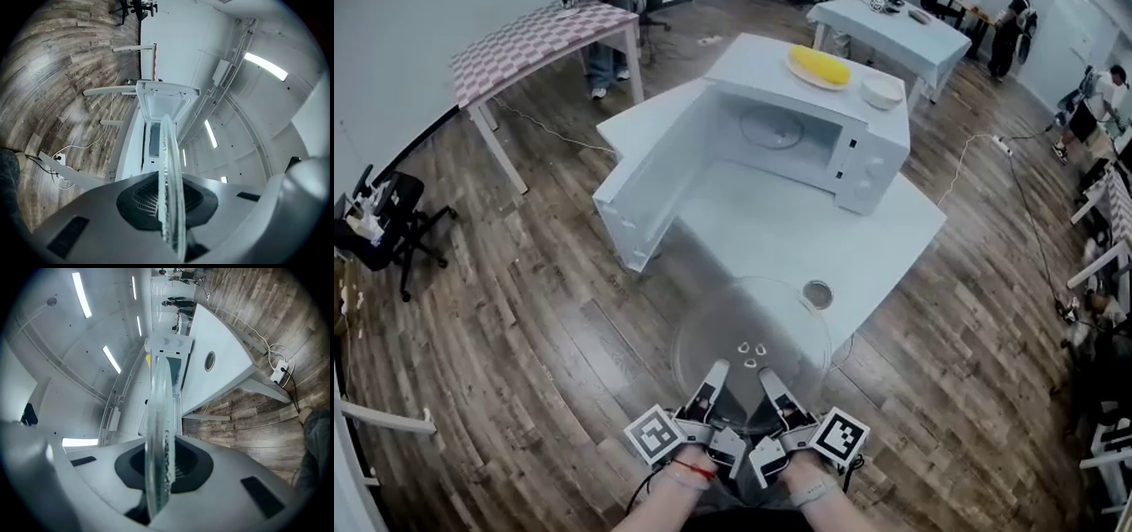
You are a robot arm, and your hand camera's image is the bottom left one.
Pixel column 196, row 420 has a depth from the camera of 1863mm.
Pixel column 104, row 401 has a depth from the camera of 2763mm.
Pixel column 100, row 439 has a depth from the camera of 2367mm.
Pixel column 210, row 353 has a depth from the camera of 205mm.
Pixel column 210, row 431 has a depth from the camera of 1172mm.
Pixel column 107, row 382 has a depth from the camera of 2946mm.
